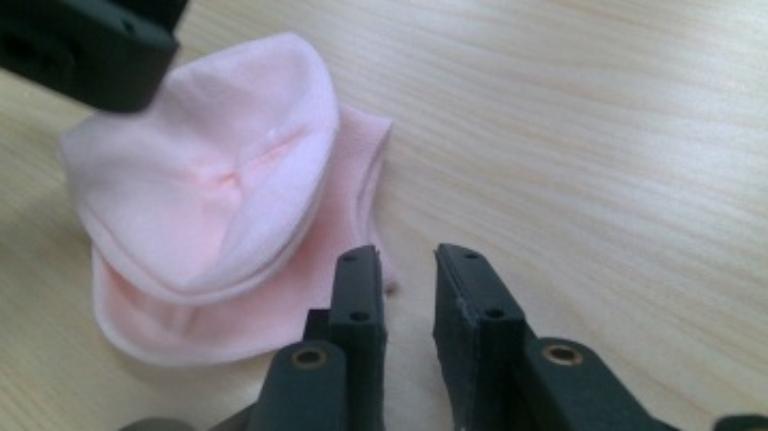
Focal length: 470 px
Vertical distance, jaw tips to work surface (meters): 0.016
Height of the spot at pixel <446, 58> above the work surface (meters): 0.000
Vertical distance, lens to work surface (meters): 0.114
